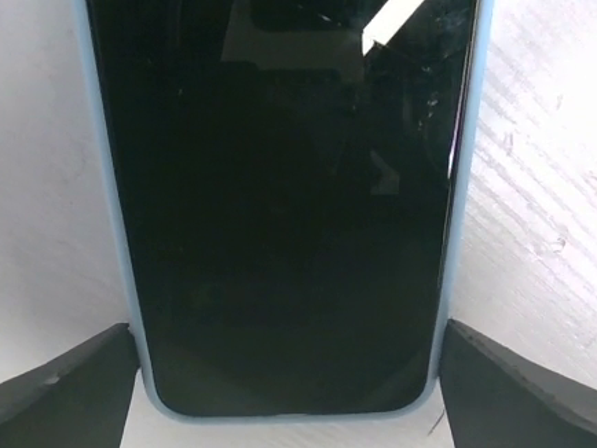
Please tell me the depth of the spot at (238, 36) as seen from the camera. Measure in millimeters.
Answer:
110
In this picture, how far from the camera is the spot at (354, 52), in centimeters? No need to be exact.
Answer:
11
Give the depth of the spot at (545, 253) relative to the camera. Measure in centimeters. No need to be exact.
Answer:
14
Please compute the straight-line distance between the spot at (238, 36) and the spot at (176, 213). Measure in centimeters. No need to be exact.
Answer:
4
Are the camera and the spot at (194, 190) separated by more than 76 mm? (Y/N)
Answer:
Y
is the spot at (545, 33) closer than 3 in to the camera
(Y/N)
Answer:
N
